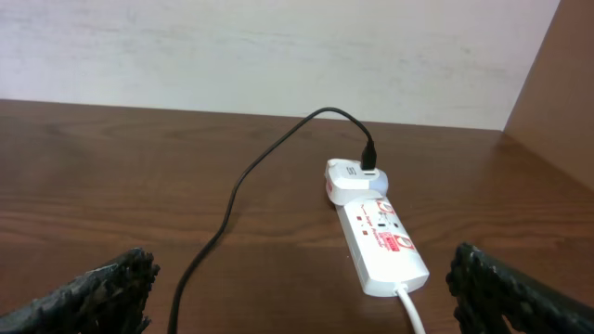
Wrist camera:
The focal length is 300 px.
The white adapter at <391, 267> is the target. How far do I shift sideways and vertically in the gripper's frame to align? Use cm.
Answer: Move the gripper 8.9cm to the right and 13.0cm down.
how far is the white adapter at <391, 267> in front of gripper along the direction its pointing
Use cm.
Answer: 14.2cm along the approach axis.
